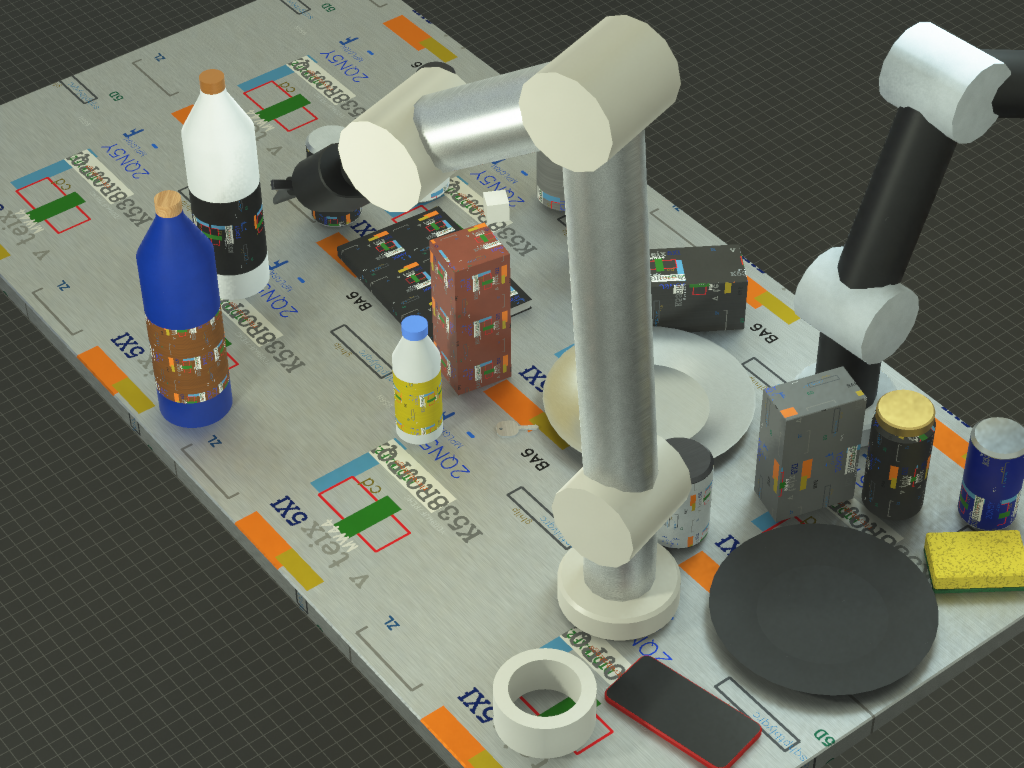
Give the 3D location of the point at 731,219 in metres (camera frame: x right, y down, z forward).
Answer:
(0.405, -0.304, 4.202)

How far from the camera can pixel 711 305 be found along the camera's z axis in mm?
2793

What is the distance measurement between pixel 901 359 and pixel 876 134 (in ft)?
2.123

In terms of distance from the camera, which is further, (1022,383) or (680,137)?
(680,137)

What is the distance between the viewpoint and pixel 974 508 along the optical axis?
8.368 ft

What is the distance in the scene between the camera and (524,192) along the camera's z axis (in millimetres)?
3030

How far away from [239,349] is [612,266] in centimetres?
78.6

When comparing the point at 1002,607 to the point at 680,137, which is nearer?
the point at 1002,607

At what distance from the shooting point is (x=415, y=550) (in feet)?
8.379

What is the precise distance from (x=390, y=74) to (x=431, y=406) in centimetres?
75.3

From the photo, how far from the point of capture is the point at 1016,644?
3.444 meters

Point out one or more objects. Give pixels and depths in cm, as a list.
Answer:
- phone [683,713]: 237.0 cm

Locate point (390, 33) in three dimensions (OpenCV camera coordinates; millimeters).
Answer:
(-177, -509, 3306)

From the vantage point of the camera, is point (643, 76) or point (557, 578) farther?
point (557, 578)

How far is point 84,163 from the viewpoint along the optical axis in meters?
3.083

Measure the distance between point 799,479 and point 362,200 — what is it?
0.595m

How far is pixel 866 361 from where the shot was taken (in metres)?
2.571

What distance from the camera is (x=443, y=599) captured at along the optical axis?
8.201 ft
